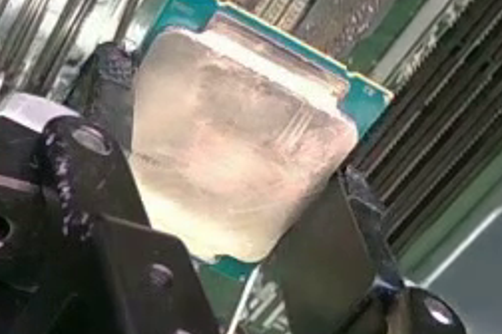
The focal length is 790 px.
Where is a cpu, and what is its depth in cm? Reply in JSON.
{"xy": [224, 122], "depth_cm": 14.3}
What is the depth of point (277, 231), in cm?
15.6
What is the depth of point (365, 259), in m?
0.130
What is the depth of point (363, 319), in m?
0.123
